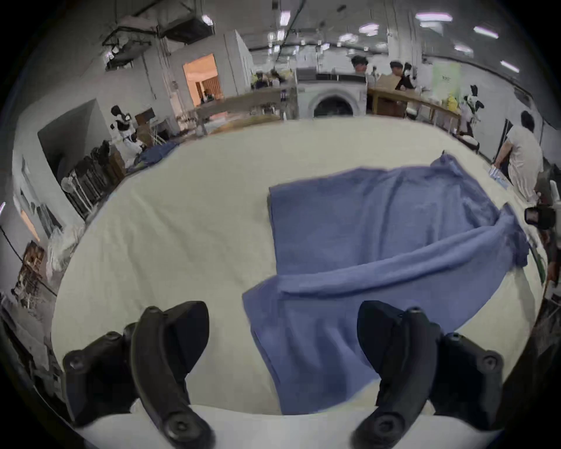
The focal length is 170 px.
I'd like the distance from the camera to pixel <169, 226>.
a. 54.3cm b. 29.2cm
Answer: b
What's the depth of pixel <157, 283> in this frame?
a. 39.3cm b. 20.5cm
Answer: b
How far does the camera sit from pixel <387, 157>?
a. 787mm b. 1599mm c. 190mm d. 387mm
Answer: d
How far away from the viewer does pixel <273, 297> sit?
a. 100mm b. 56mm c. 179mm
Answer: c
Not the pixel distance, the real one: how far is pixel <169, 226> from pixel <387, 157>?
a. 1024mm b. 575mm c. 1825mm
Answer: b
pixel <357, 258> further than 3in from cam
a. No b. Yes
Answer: b
